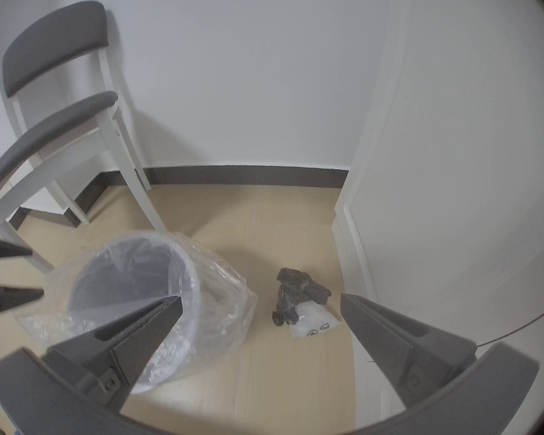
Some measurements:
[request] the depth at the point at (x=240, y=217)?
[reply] around 574 mm
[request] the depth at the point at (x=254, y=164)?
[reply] around 619 mm
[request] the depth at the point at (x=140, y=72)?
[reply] around 341 mm
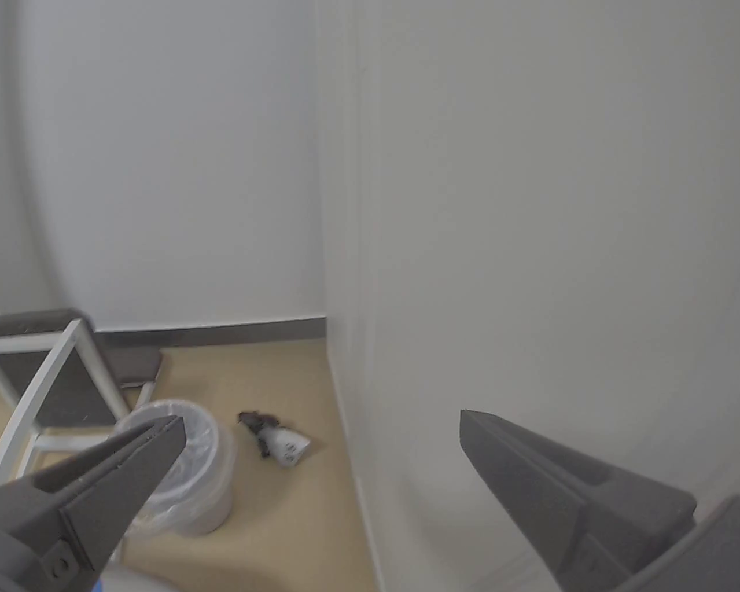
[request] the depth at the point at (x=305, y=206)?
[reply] around 874 mm
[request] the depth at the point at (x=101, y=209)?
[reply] around 683 mm
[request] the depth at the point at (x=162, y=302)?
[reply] around 889 mm
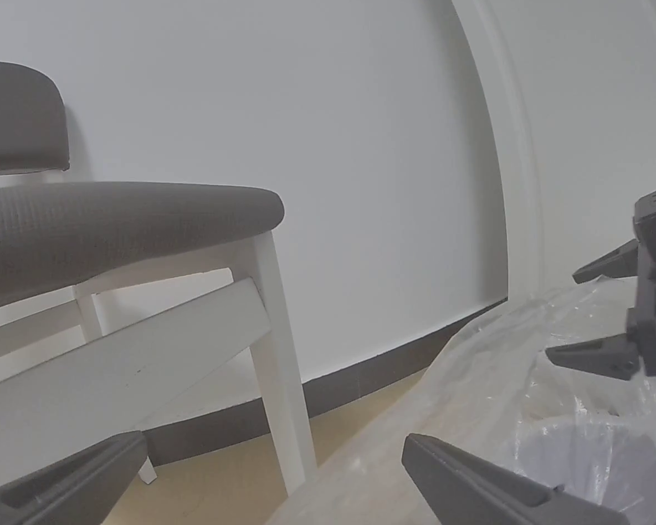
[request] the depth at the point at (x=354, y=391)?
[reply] around 623 mm
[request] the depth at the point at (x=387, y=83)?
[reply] around 631 mm
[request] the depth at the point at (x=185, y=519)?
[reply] around 309 mm
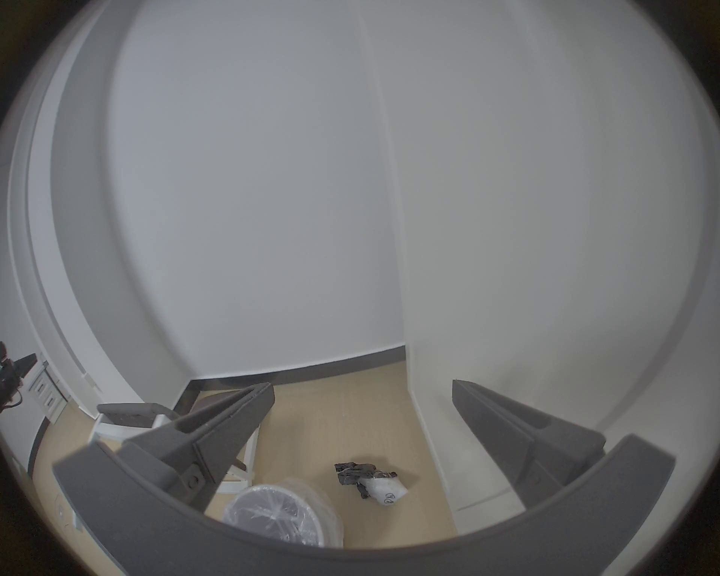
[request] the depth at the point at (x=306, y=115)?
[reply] around 412 mm
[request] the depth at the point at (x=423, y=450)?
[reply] around 462 mm
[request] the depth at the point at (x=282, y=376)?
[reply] around 765 mm
